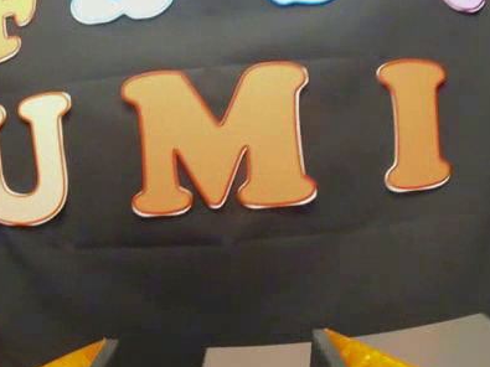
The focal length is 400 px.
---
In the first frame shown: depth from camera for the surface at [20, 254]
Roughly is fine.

81 cm.

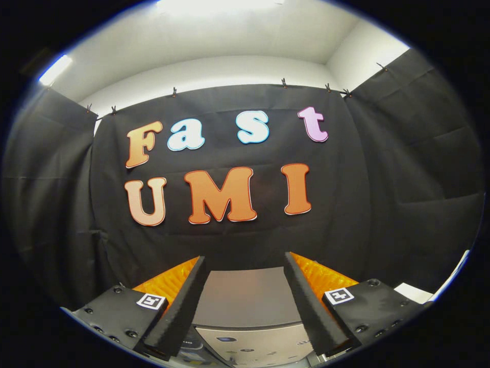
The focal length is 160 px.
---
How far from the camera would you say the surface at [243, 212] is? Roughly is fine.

88 cm.

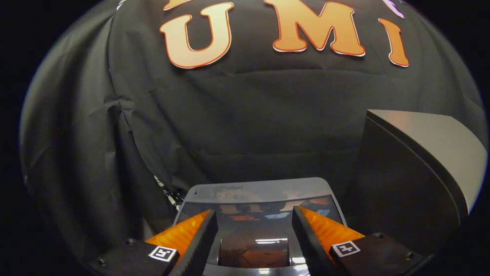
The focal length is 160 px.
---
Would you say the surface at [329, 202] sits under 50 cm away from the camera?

Yes.

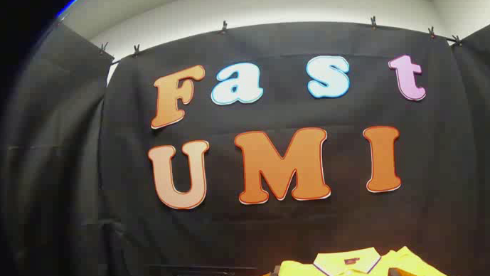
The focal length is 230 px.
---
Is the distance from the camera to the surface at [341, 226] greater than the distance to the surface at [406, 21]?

No.

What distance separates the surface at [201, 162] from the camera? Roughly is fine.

99 cm.

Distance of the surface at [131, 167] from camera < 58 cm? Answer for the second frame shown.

No.

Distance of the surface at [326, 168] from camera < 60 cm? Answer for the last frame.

No.

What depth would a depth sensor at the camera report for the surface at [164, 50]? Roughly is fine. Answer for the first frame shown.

78 cm.

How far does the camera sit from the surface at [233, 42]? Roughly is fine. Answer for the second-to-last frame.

49 cm.

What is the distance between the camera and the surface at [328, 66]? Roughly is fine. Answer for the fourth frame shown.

97 cm.

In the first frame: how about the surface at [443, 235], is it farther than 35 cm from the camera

Yes.

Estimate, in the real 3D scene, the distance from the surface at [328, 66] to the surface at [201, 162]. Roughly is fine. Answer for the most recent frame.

75 cm.

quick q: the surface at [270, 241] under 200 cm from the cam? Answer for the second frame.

Yes.

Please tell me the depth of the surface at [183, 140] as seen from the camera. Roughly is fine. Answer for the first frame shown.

80 cm.

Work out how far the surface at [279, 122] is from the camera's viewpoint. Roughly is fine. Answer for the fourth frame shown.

96 cm.

